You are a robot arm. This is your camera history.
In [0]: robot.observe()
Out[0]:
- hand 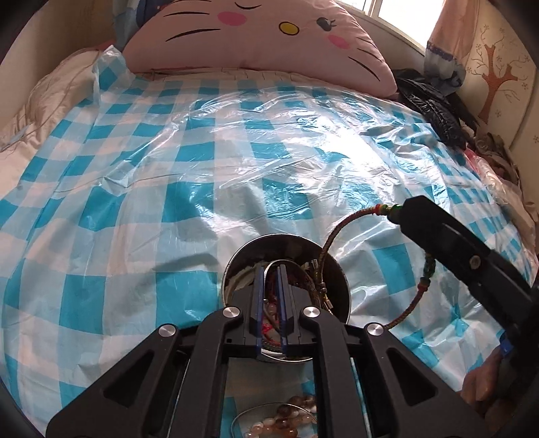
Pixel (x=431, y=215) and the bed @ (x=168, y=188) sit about 24 cm from each other.
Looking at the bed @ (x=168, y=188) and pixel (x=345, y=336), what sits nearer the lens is pixel (x=345, y=336).
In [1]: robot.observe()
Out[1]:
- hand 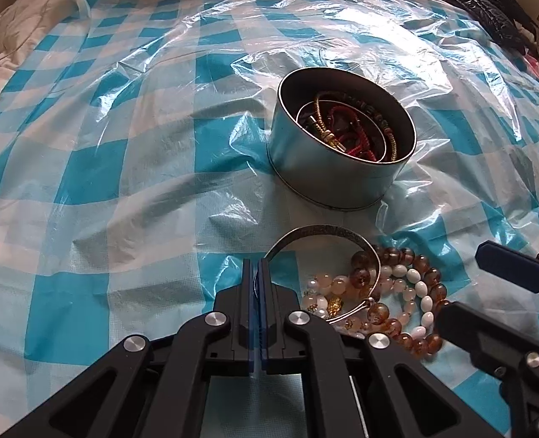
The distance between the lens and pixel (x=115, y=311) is 11 cm.
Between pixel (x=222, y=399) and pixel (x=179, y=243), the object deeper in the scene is pixel (x=179, y=243).
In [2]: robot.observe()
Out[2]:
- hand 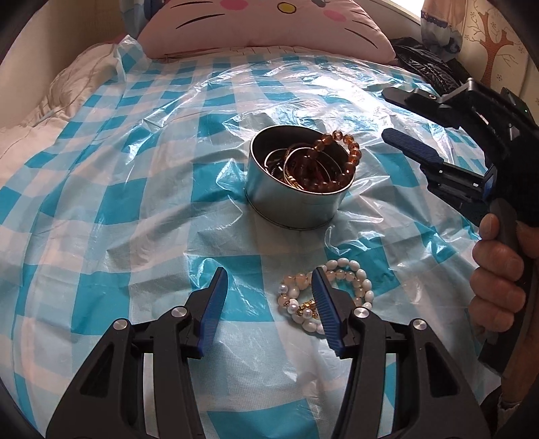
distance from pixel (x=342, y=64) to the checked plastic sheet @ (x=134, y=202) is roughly 75 cm
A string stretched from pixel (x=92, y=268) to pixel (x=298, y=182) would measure 20 cm.
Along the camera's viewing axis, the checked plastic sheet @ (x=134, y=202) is 18 cm out.
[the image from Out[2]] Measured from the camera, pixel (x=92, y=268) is 13 cm away.
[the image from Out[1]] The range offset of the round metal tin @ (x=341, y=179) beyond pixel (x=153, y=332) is 4 cm.
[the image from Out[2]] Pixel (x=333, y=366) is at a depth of 10 cm.
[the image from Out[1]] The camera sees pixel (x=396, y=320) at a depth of 12 cm.
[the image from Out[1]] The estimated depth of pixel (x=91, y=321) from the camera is 11 cm.
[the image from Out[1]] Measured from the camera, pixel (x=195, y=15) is 35 cm away.
